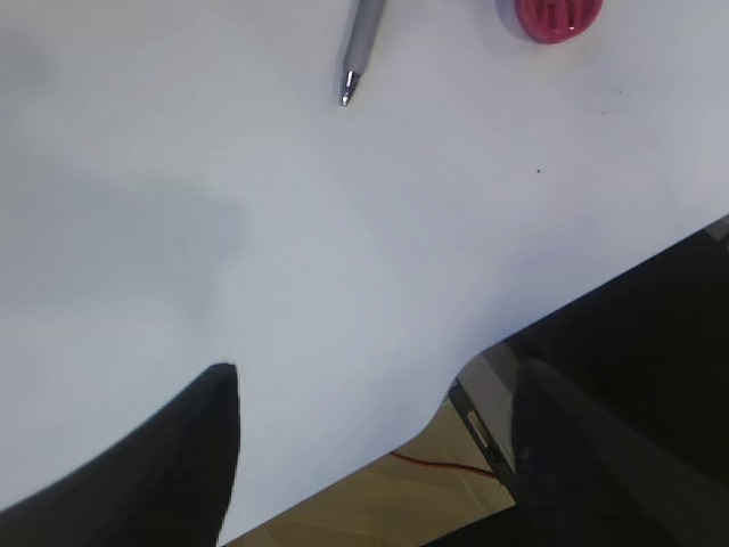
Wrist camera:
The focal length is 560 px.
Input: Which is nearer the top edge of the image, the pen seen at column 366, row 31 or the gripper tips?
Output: The pen seen at column 366, row 31
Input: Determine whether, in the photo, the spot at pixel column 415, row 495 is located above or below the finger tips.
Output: Below
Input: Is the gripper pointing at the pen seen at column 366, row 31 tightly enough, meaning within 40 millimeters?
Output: No
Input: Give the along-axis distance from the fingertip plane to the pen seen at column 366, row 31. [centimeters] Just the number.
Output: 18.0
